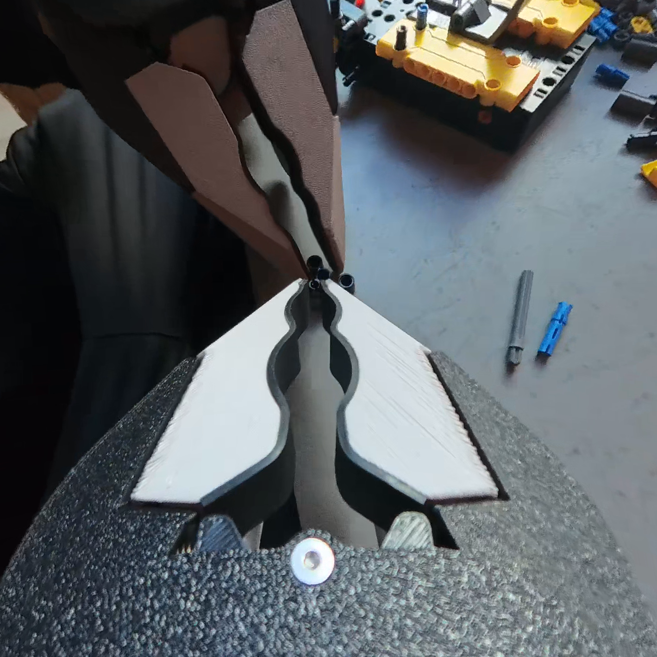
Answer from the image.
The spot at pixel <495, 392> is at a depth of 15.3 centimetres.
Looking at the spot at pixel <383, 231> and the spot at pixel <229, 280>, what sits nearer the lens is the spot at pixel <383, 231>.
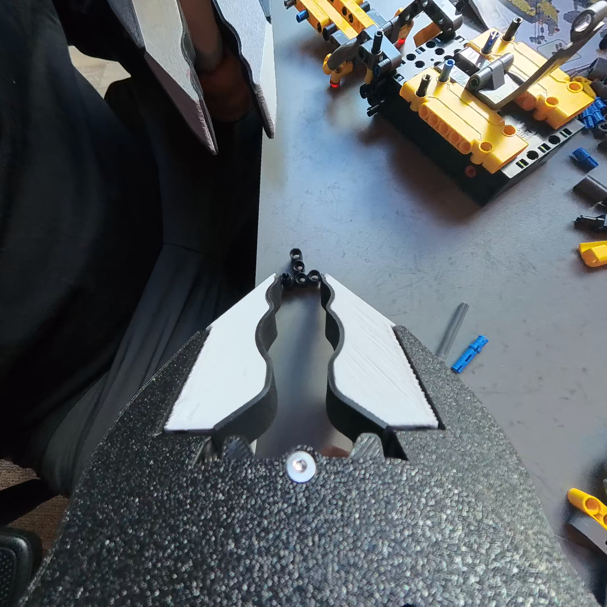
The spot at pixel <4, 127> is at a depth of 15.1 centimetres.
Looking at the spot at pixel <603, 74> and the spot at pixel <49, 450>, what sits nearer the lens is the spot at pixel <603, 74>.
